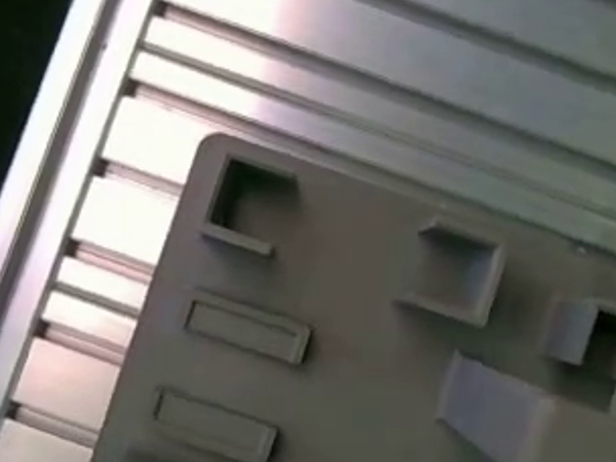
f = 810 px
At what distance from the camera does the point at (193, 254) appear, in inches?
14.4 inches

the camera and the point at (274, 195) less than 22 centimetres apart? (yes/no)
no

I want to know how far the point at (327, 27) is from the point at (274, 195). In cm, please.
8.4 centimetres

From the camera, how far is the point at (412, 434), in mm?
365 millimetres

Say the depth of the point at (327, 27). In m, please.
0.379 metres

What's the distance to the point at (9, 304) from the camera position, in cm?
36.9 centimetres

